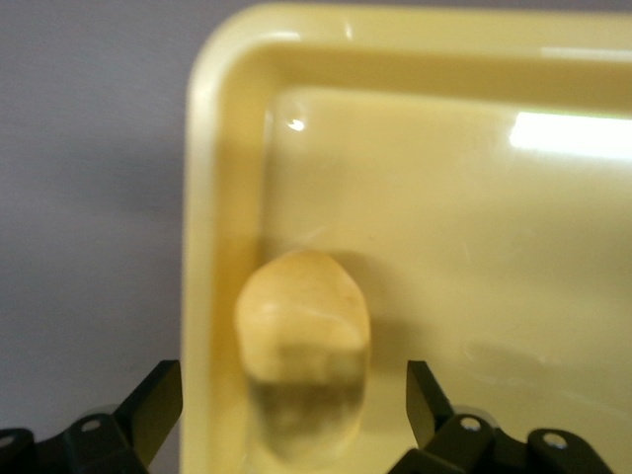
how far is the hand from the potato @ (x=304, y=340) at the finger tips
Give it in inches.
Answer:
0.8 in
